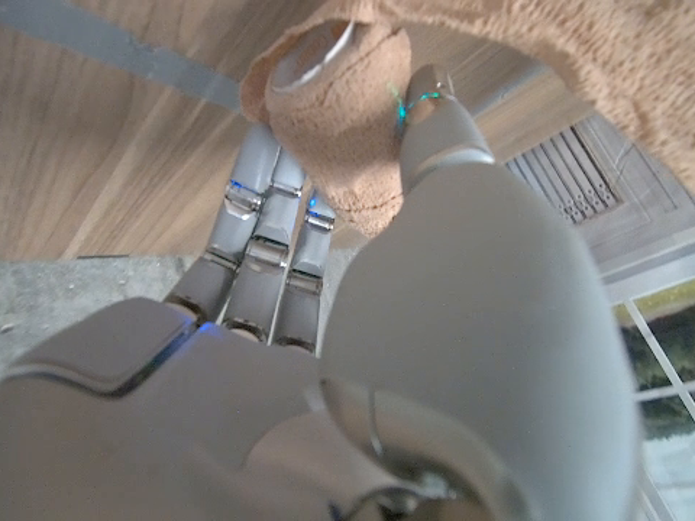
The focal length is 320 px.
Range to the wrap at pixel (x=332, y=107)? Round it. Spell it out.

Ten centimetres.

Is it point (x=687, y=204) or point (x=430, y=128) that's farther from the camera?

Point (x=687, y=204).

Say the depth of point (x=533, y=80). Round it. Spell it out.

Thirty-three centimetres.

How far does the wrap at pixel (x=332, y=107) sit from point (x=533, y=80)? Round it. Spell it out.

Thirty-one centimetres.

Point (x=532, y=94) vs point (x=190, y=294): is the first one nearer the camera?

No.

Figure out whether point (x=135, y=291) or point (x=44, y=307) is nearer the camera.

Point (x=44, y=307).

